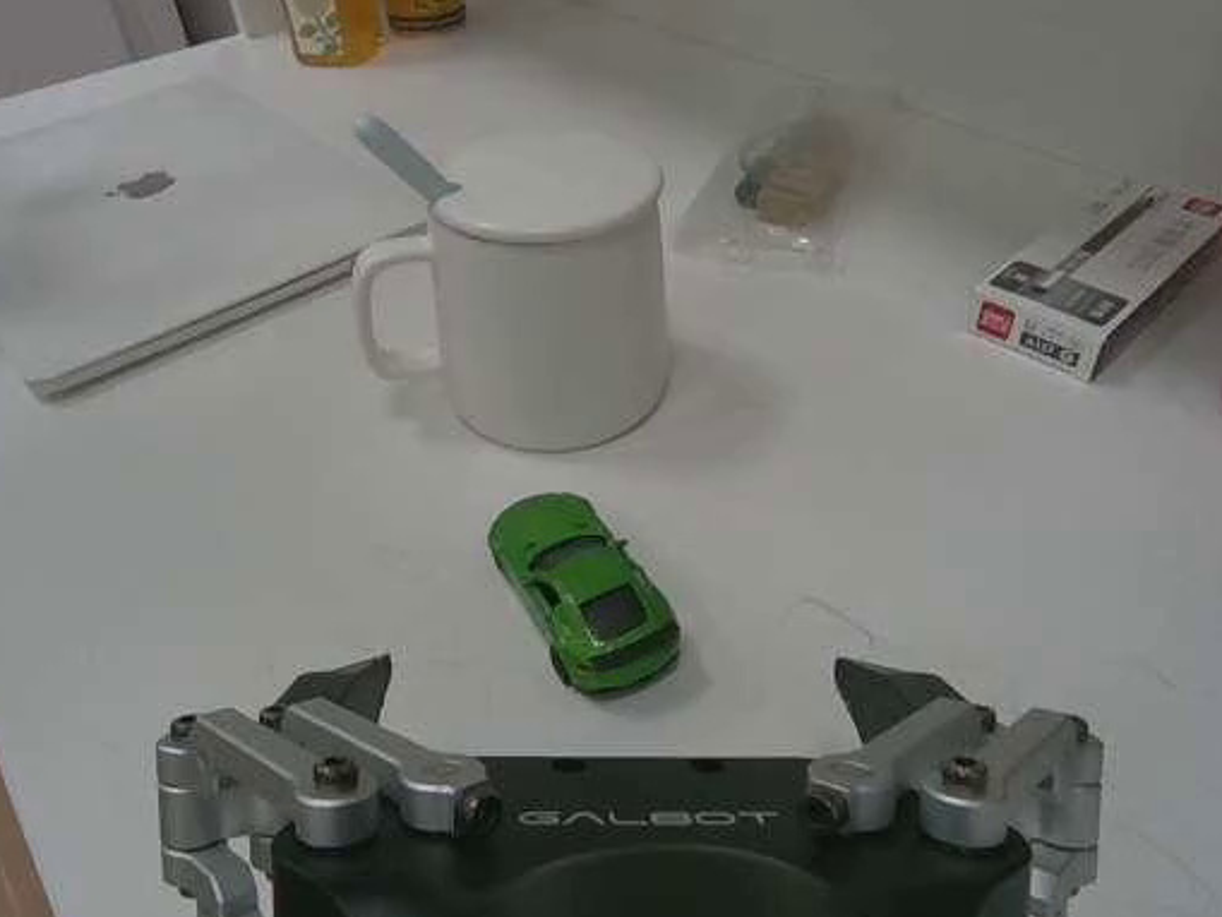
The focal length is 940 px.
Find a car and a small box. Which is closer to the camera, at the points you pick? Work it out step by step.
Car: at (582, 594), depth ~ 28.5 cm
Small box: at (1095, 279), depth ~ 40.0 cm
Comparison: 28.5 < 40.0
Closer to the camera: car
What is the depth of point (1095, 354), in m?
0.375
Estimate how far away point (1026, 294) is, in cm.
39.4
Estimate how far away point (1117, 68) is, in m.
0.487
